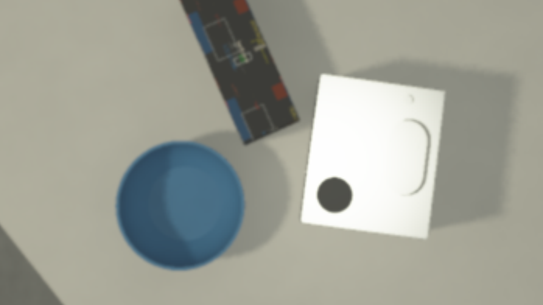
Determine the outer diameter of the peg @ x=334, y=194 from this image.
23mm
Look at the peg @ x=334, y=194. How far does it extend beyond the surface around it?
8mm
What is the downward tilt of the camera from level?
89 degrees
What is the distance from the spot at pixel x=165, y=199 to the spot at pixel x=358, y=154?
142mm
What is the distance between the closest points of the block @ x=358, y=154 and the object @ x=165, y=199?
36mm
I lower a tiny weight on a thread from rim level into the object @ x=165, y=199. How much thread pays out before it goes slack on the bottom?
30mm
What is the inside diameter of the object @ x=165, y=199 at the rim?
79mm
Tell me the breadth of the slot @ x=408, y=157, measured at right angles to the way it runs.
26mm
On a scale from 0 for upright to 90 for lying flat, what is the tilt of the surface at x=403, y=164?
90 degrees
